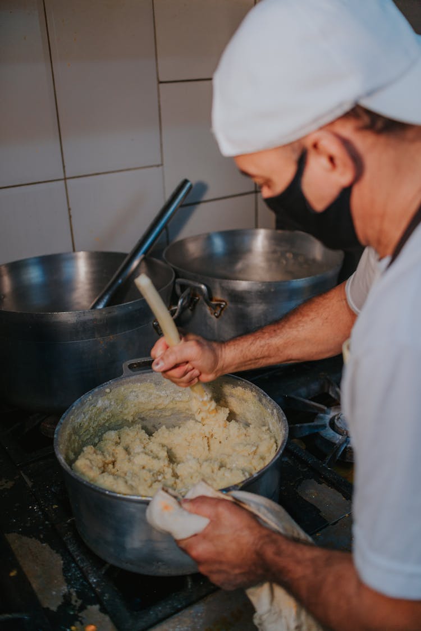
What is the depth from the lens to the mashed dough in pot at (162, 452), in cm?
102.4
